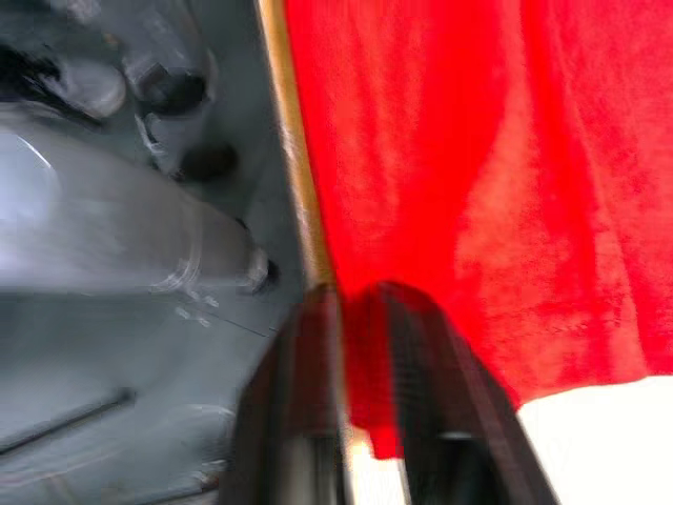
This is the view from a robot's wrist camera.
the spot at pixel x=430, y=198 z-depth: 10.7 cm
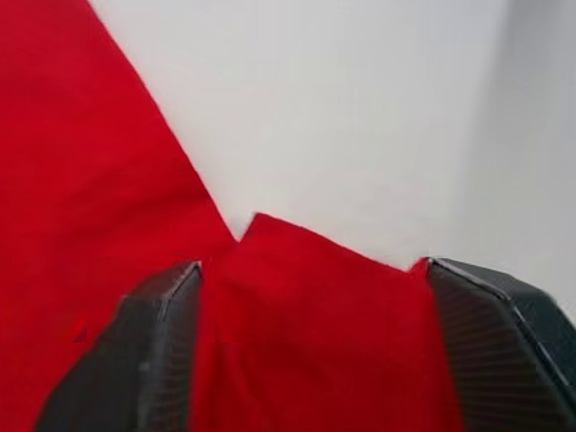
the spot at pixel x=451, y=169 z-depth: 14.1 cm
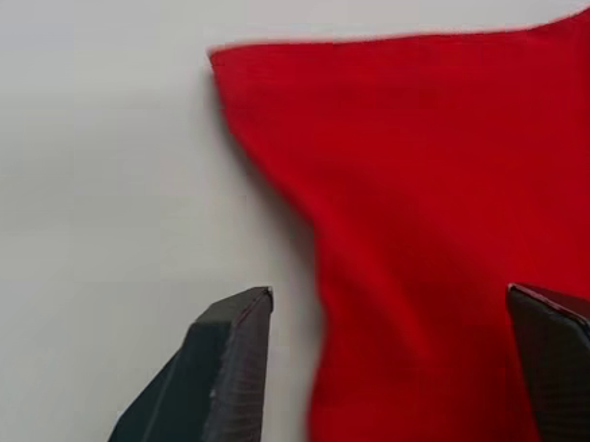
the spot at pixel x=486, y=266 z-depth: 9.9 cm
